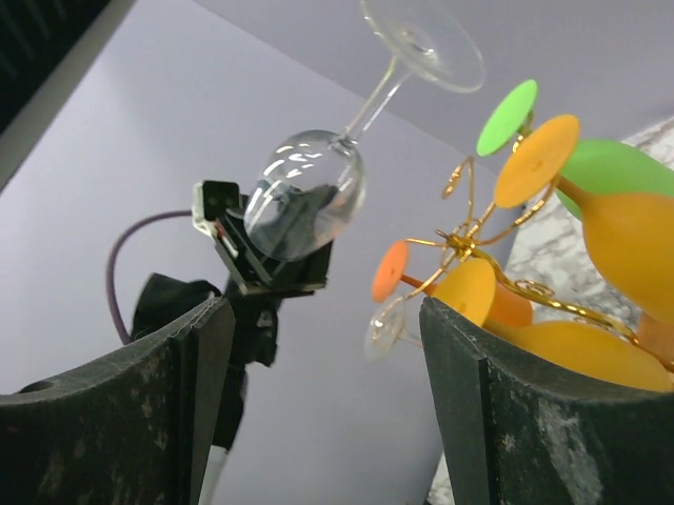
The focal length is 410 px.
**Tell me the distance from the camera to the spot at (104, 446).**
2.8 inches

**Tell me the distance from the camera to the spot at (542, 81).**
27.5 inches

**Tell me the distance from the camera to the spot at (555, 326).**
11.7 inches

**Tell me the distance from the camera to the spot at (347, 320).**
32.4 inches

**Tell me the distance from the camera to the spot at (367, 286).**
33.3 inches

**Tell me the distance from the camera to the spot at (349, 164).**
10.2 inches

**distance from the spot at (104, 446) to the spot at (542, 81)?**
31.8 inches

**Estimate depth: the spot at (186, 235).**
29.9 inches

